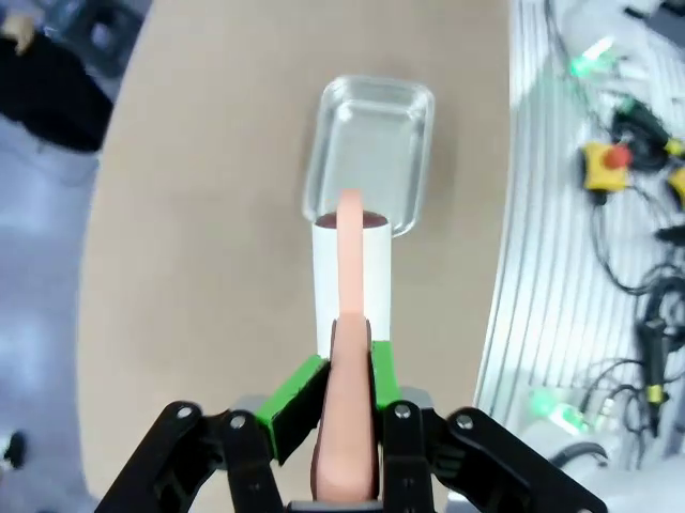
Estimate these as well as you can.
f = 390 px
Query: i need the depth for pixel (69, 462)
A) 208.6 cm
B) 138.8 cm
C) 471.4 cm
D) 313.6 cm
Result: B
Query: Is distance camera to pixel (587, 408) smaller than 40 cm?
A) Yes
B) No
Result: B
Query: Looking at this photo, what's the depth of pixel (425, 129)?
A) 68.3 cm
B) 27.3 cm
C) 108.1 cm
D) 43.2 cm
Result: D
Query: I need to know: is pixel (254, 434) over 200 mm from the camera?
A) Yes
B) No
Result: B
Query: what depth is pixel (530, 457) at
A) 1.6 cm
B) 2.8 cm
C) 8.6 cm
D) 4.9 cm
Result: C
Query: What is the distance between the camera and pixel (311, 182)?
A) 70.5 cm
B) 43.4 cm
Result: B
